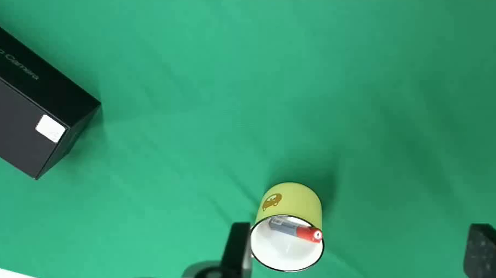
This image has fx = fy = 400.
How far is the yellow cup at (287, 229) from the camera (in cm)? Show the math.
True span: about 11.9 cm
Edge pixels: (287, 182), (287, 271)
Span in the image = 271 - 182 = 89 px
Depth = focal length * true span / span in the image = 400 * 11.9 / 89 = 53.5 cm
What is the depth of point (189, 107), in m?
0.50
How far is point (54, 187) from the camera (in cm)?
59.7
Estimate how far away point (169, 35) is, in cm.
45.3
